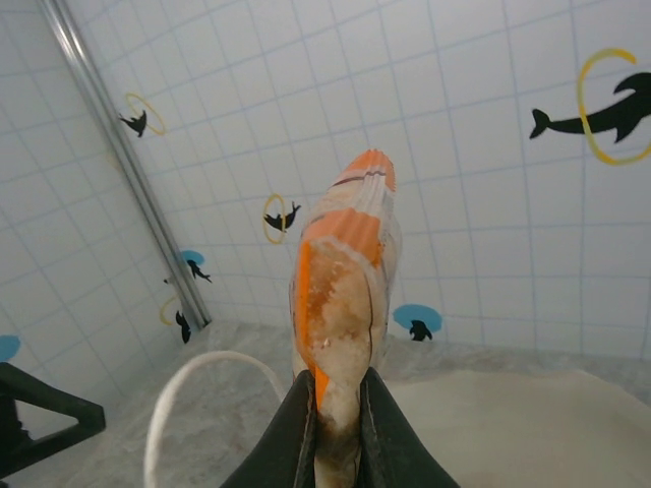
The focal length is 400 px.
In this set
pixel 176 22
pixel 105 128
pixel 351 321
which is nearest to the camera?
pixel 351 321

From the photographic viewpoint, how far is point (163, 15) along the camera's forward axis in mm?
664

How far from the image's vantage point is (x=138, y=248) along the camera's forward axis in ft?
2.92

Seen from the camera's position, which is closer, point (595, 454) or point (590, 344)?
point (595, 454)

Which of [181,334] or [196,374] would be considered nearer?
[196,374]

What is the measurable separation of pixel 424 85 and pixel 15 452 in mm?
538

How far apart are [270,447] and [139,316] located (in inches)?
36.84

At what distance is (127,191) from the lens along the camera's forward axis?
0.87 m

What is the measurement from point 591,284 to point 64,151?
3.045ft

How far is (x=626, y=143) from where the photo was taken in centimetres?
44.5

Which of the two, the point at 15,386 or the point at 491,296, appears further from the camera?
the point at 491,296

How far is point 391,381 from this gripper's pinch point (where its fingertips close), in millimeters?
557

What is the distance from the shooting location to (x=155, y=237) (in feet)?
3.00

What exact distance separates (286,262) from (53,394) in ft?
1.88

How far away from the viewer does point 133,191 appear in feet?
2.86

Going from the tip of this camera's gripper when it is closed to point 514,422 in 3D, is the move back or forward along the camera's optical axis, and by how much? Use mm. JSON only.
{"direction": "forward", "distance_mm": 146}

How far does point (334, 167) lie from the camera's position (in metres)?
0.64

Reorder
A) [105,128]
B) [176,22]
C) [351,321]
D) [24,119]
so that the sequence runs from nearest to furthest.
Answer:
[351,321]
[176,22]
[24,119]
[105,128]

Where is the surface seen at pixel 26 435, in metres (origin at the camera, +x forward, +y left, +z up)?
(0.240, 0.184, -0.116)

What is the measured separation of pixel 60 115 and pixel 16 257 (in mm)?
283

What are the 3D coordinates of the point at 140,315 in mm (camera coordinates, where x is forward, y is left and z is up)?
(890, 424, -160)

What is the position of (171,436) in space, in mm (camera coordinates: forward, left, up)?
(640, 256, -312)

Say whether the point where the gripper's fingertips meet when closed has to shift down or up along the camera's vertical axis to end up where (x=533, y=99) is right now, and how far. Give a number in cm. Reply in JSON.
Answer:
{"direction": "up", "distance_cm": 20.8}

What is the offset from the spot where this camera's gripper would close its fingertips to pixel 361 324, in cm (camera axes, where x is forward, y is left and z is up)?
(-1.4, -0.5, 1.8)

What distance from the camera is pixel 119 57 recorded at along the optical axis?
2.468ft

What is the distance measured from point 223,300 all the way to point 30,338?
37.7 centimetres

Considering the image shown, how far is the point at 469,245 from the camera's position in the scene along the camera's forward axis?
23.34 inches
